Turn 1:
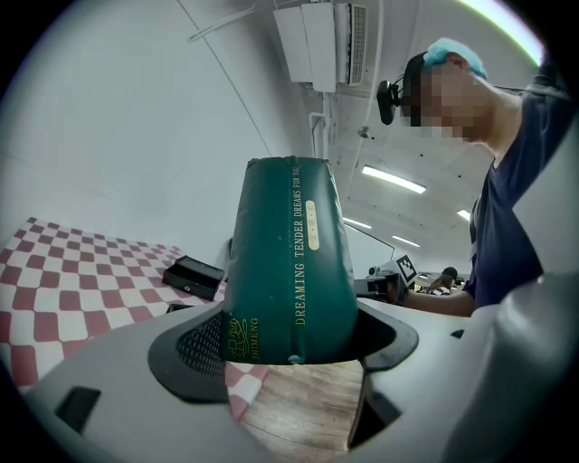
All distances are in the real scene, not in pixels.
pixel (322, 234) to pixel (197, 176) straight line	3.8 feet
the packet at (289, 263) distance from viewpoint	0.3 feet
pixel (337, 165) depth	10.6 feet
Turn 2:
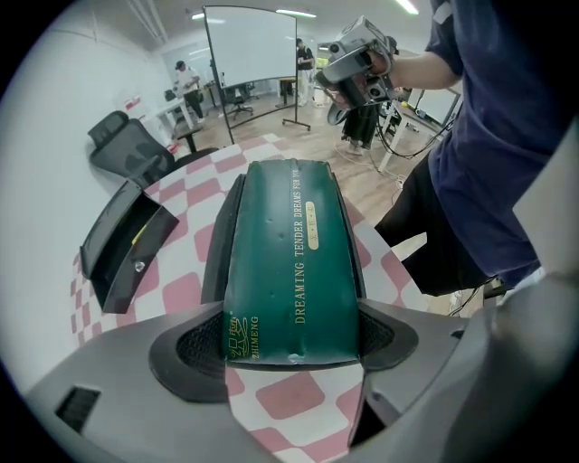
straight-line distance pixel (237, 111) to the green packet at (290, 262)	11.3 feet
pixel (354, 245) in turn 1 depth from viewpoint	6.0 feet
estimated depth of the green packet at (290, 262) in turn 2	0.3 feet
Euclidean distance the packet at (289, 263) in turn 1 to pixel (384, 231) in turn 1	18.1 feet
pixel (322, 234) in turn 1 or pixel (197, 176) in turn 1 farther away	pixel (197, 176) in turn 1
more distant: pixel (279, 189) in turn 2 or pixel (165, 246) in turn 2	pixel (165, 246) in turn 2
